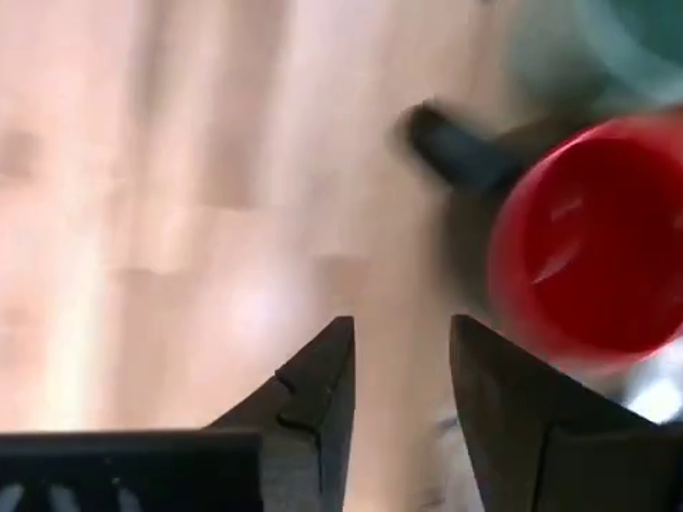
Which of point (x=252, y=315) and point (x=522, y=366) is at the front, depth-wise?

point (x=522, y=366)

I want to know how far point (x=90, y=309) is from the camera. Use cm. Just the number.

30.2

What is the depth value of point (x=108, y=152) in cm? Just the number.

29.2

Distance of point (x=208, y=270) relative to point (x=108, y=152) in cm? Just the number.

9.5

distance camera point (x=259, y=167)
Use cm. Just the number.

29.9

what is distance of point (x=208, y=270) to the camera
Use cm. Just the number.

30.4

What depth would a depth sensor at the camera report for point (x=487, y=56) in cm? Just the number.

29.9

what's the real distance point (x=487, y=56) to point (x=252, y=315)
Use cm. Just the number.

23.1

